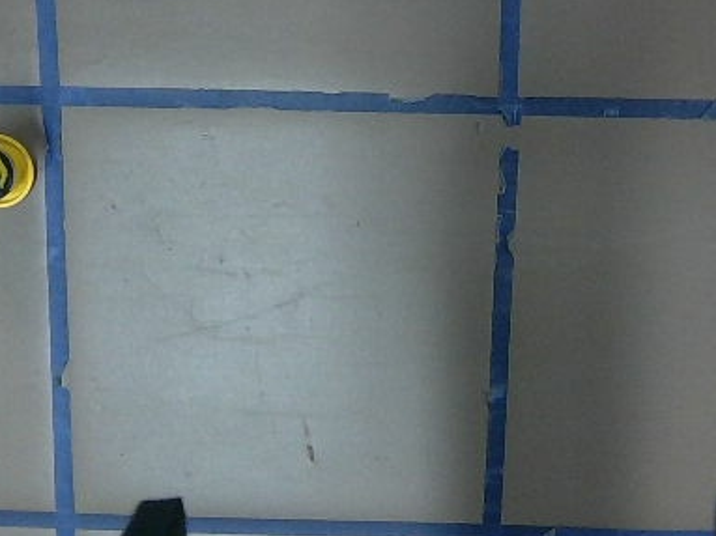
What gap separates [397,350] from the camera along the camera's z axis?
48.0 cm

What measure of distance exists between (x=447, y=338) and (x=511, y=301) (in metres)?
0.040

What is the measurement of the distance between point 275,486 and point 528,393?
5.95 inches

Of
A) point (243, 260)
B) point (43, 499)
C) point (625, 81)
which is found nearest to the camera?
point (625, 81)

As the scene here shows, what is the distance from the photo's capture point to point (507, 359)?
18.85 inches

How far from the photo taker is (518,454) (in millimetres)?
491

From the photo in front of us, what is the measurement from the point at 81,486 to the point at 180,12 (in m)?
0.271

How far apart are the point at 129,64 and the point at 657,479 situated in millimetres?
366

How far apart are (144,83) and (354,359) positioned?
0.611ft

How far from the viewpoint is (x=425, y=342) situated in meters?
0.478

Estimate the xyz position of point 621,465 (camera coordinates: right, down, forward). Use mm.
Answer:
(147, 110, 491)

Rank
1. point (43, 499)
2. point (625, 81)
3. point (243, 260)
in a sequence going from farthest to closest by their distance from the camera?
point (43, 499), point (243, 260), point (625, 81)

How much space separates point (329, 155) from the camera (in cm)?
45.6

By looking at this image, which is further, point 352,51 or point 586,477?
point 586,477

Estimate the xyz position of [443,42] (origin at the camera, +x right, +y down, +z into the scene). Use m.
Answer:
(0.045, -0.117, 0.441)

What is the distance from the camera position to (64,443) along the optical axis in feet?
1.636

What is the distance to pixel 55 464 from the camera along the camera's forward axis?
0.502 metres

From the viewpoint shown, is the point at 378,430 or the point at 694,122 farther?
the point at 378,430

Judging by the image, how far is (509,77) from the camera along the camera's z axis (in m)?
0.444

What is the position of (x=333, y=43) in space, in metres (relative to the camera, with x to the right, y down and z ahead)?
(-0.013, -0.116, 0.443)

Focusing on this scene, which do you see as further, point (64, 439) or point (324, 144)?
point (64, 439)

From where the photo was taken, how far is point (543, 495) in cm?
49.6

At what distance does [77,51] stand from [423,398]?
0.263 meters
